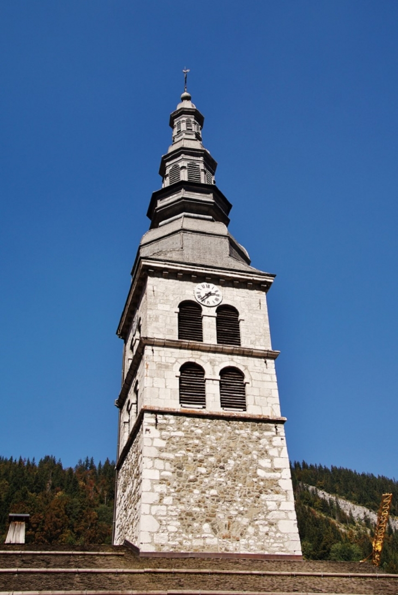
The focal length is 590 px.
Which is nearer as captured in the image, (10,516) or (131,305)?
(10,516)

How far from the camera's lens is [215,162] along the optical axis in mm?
33312

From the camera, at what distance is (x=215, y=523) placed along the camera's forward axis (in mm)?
18000

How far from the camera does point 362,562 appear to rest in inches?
699

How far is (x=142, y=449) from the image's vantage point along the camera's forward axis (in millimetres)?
19031

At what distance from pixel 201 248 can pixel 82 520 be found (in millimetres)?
63960

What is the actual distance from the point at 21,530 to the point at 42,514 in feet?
199

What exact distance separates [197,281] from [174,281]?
99 cm

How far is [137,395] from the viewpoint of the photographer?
22375 mm

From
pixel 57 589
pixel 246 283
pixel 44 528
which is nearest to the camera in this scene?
pixel 57 589

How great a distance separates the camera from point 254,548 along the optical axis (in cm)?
1788

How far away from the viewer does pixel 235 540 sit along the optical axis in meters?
17.9

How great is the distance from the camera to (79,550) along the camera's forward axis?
54.0 feet

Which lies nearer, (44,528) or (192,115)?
(192,115)

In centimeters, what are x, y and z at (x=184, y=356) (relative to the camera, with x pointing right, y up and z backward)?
(-53, -217, -2158)

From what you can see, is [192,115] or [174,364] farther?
[192,115]

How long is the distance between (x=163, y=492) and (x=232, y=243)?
13.0 metres

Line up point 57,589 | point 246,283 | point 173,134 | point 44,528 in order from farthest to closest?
point 44,528, point 173,134, point 246,283, point 57,589

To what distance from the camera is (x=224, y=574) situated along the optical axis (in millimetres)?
14945

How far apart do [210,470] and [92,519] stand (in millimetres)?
66580

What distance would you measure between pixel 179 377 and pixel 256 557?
21.2 ft

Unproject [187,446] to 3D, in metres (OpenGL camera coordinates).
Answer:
(-0.37, -4.93, -19.39)

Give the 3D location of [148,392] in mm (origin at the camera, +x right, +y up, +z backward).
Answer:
(-1745, -3274, -20312)
